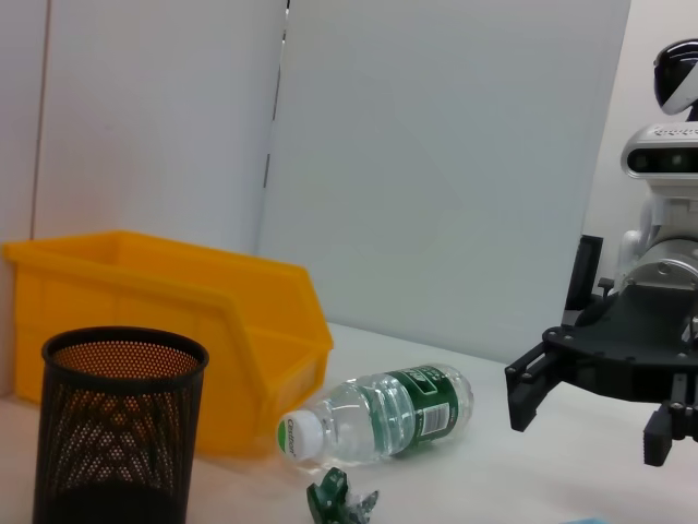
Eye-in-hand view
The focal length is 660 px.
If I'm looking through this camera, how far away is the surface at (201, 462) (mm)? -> Roughly 447 mm from the viewpoint.
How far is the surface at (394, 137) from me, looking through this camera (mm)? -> Roughly 803 mm from the viewpoint.
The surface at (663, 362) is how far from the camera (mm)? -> 360 mm or so.
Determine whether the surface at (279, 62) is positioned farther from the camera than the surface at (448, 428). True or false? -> True.
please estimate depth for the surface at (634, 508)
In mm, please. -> 479 mm, roughly.
